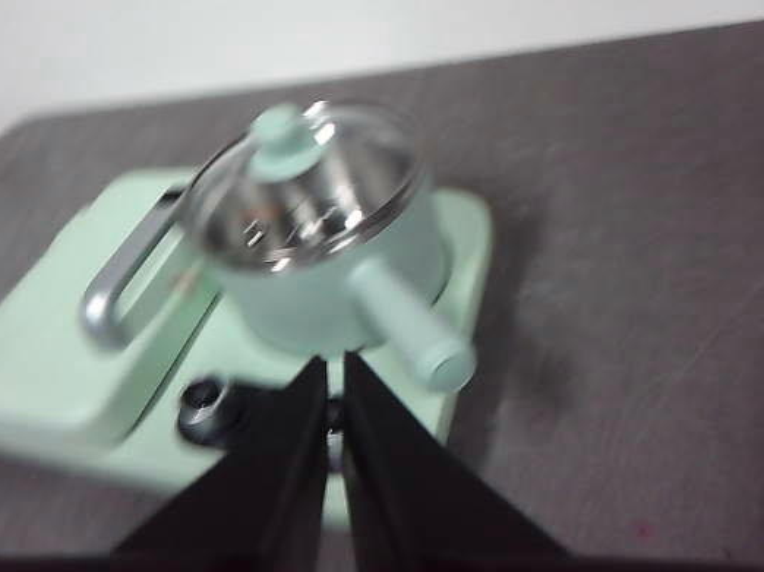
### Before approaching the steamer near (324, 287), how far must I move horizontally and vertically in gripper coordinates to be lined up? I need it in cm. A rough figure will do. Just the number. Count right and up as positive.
(-1, -10)

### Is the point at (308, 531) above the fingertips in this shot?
no

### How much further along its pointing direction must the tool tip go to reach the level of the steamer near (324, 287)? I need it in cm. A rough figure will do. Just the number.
22

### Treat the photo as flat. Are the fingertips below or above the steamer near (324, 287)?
below

